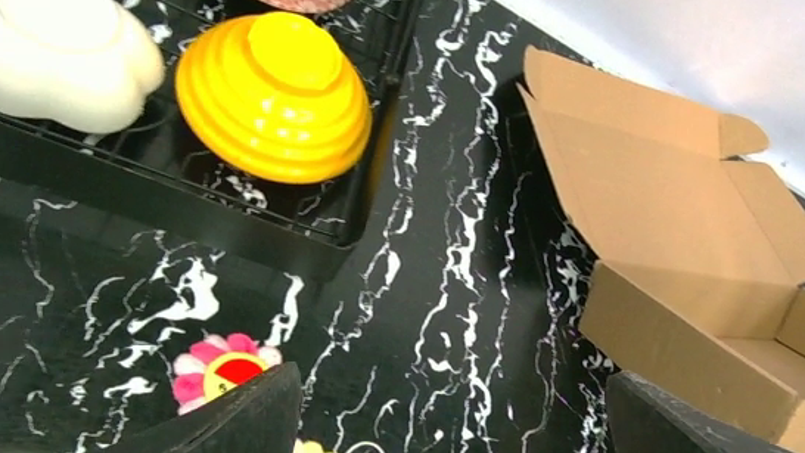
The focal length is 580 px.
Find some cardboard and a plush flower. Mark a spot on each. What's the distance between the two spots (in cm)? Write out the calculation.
Cardboard: pixel (704, 242), depth: about 52.8 cm
Plush flower: pixel (218, 365), depth: about 31.4 cm
Gap across the image: about 36.7 cm
Depth gap = 52.8 - 31.4 = 21.4 cm
Total distance = sqrt(gap across the image^2 + depth gap^2) = sqrt(36.7^2 + 21.4^2) = 42.5 cm
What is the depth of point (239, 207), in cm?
36.9
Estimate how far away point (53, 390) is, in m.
0.29
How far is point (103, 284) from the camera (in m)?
0.32
